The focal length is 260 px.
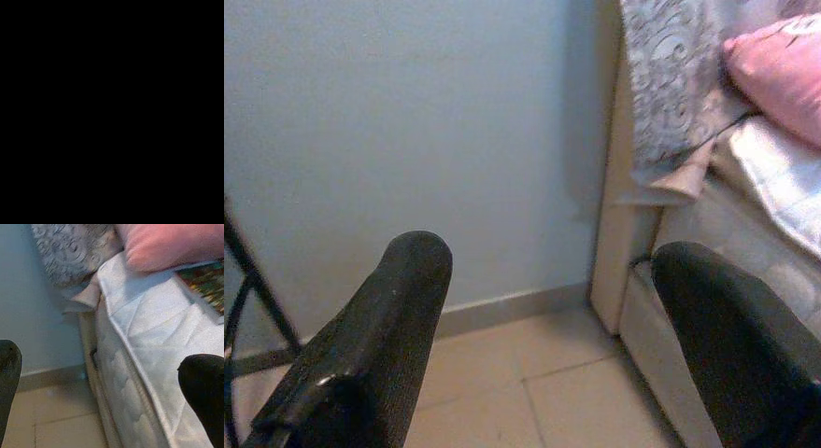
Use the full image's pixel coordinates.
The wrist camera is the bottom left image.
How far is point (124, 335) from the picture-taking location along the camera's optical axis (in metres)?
0.443

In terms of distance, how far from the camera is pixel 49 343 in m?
0.923

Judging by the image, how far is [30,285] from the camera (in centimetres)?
80.1

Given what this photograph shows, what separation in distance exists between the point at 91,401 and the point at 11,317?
435 millimetres

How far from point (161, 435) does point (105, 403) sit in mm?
460

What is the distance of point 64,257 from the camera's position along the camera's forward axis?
24.09 inches

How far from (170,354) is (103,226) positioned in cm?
39.6

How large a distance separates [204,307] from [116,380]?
0.664 feet

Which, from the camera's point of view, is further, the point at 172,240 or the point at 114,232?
the point at 114,232

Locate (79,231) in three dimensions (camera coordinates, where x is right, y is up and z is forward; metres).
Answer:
(-0.075, 0.244, 0.598)

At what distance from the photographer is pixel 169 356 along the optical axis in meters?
0.361

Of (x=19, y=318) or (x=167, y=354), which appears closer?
(x=167, y=354)

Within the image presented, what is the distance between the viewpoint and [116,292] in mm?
514

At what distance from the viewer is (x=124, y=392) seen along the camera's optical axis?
442 millimetres

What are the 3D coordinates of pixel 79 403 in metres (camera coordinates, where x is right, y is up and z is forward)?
(-0.125, -0.262, 0.989)

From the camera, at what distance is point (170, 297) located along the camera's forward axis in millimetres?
451

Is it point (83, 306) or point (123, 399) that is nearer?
point (123, 399)

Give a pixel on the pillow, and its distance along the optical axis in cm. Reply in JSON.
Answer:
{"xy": [196, 224], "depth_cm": 44.5}
